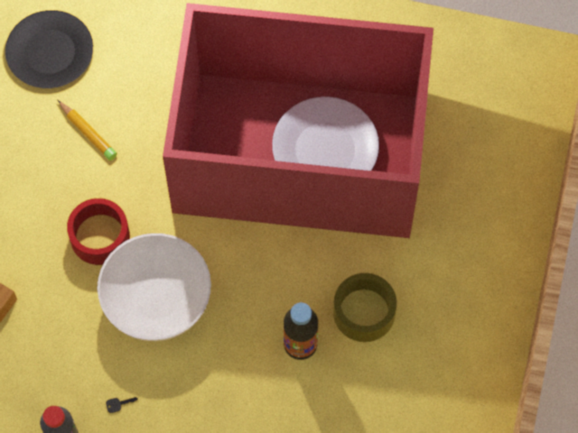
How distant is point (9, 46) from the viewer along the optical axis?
9.467 feet

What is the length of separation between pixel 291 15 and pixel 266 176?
0.845 ft

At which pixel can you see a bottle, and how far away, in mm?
[57, 420], 2537 mm

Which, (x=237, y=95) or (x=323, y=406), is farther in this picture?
(x=237, y=95)

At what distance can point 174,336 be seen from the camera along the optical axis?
264.9 centimetres

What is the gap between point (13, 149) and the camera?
2.829 m

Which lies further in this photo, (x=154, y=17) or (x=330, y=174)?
(x=154, y=17)

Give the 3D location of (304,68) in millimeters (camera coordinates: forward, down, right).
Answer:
(2811, -238, 25)

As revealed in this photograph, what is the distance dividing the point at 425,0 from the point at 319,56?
1182 mm

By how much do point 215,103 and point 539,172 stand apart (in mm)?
536

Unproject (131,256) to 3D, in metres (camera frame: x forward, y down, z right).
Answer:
(2.728, 0.063, -0.245)

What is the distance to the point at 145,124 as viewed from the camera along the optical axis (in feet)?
9.338

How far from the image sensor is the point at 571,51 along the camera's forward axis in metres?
2.895

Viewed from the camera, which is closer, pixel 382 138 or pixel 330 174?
pixel 330 174

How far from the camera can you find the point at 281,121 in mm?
2820

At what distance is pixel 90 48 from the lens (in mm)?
2884

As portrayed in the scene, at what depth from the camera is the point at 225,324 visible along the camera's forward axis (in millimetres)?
2716

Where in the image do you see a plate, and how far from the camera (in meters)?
(49, 49), 2.894 meters

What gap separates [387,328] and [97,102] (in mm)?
611
